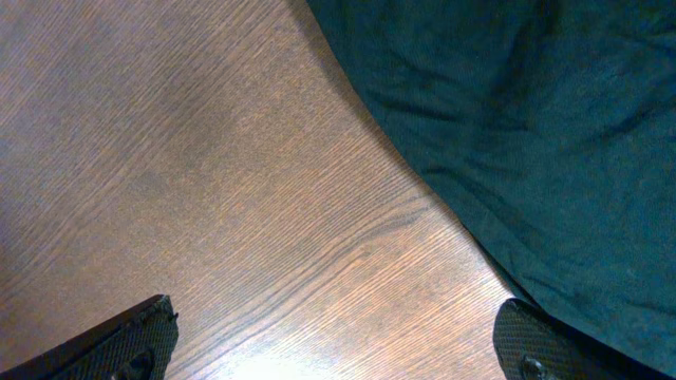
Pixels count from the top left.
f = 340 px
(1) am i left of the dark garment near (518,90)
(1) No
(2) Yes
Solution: 2
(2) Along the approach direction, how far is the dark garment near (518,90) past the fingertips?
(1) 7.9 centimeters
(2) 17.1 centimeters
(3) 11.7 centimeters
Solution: 2
